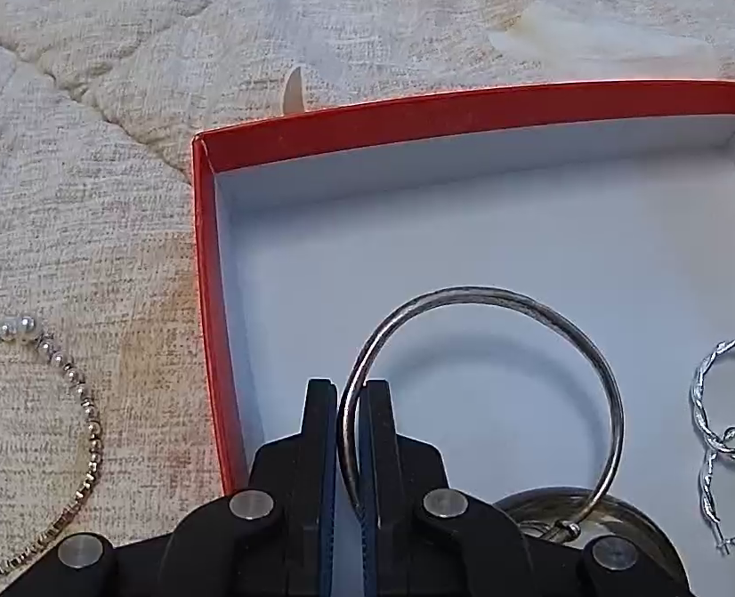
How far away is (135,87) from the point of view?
183mm

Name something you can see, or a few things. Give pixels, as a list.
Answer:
- twisted silver hoop earring (726, 361)
- thin silver bangle (512, 303)
- pearl necklace (28, 327)

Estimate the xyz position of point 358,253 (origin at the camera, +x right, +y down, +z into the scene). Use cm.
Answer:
(-0.3, -1.3, 15.5)

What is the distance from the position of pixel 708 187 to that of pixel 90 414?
0.22m

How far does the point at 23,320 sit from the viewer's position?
14.1 cm

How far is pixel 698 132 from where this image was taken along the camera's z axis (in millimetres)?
169

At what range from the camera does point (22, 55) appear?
0.20 meters

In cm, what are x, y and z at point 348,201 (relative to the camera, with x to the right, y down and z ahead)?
(-0.5, -2.8, 15.6)

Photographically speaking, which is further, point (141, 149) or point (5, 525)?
point (141, 149)

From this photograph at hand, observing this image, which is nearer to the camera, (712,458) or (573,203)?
(712,458)

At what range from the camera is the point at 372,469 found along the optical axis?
8.9cm

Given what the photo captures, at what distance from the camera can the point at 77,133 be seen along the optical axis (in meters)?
0.17

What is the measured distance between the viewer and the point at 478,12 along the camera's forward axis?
0.21m

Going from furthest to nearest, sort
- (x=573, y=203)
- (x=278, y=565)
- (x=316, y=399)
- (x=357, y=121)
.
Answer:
(x=573, y=203), (x=357, y=121), (x=316, y=399), (x=278, y=565)

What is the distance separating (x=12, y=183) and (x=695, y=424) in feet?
0.78

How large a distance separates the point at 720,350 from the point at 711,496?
0.05 m

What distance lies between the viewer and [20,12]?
210mm

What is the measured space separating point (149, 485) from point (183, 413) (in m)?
0.02
